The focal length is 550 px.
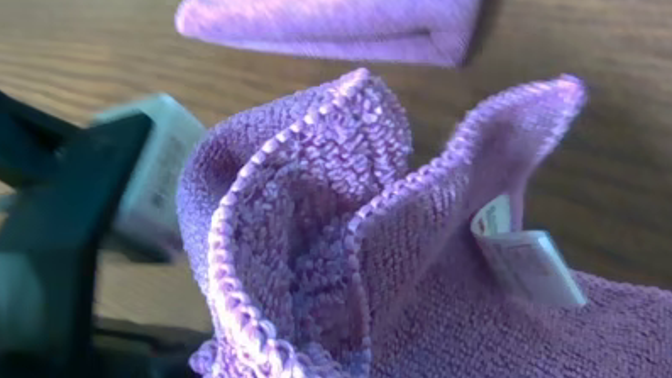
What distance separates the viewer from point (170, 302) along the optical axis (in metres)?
0.255

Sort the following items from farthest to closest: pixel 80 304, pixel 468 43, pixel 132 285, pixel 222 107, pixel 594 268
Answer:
pixel 222 107, pixel 132 285, pixel 468 43, pixel 594 268, pixel 80 304

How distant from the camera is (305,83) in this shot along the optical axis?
0.914ft

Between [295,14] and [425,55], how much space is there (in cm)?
6.2

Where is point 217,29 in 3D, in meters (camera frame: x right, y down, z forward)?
(-0.060, -0.080, 0.276)

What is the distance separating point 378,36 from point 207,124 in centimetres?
10.3

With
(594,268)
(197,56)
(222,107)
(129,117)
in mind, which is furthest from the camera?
(197,56)

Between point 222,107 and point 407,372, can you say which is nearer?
point 407,372

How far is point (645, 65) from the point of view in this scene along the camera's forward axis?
21.6 cm

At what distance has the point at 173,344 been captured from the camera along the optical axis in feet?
0.409

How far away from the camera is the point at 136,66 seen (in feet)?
1.128

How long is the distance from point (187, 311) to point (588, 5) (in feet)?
0.695

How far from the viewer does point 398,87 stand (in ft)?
0.834

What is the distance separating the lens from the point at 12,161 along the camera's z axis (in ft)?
0.461

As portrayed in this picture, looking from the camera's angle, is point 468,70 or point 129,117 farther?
point 468,70

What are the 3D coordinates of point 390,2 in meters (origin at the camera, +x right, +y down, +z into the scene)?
(0.021, -0.077, 0.238)

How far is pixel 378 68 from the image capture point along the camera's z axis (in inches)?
10.36

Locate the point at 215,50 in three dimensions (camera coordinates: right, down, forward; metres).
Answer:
(-0.070, -0.080, 0.317)

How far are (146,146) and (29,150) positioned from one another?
0.037m

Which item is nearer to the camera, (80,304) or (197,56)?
(80,304)

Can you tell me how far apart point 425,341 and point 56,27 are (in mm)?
397

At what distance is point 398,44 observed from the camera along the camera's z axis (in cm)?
25.2

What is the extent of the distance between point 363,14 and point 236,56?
94 mm
